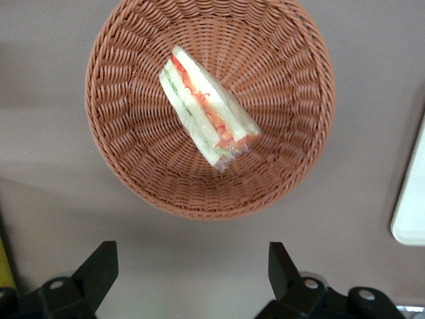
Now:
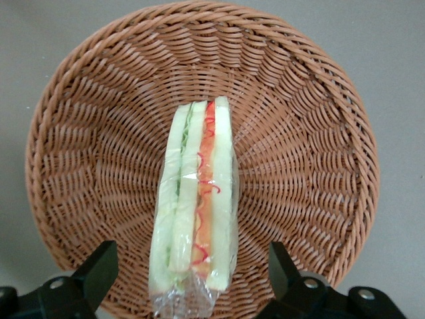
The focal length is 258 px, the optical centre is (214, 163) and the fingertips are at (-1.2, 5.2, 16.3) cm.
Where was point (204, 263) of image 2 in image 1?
[226, 130]
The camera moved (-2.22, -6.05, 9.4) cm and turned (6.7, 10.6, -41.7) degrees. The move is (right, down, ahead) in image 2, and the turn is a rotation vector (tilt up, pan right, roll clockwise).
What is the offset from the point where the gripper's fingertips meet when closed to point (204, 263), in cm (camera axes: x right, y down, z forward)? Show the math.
In image 1: (226, 130)
Lens distortion: small
Corrected for the turn = (226, 130) rotated by (-6.7, -10.6, 41.7) degrees = (191, 157)
Parallax in y = 157 - 263 = -106 px
Pixels from centre = 157 - 163 = -6 px
Depth = (focal length · move down - pixels from centre · move ahead) / parallax = (258 · (-6.05) - (-6) · 9.4) / (-106) = (-1560.9 - (-56.4)) / (-106) = -1504.5 / (-106) = 14.2 cm
Right of the camera = (x - centre x) · depth / focal length = (204 - 214) · 14.2 / 258 = -0.6 cm
Down from the camera = (y - centre y) · depth / focal length = (263 - 163) · 14.2 / 258 = 5.5 cm
Offset = (right, down, depth) - fingertips = (-0.6, 5.5, 14.2) - (-1.2, 5.2, 16.3) = (0.6, 0.3, -2.1) cm
Would the fingertips close on that exact spot? yes
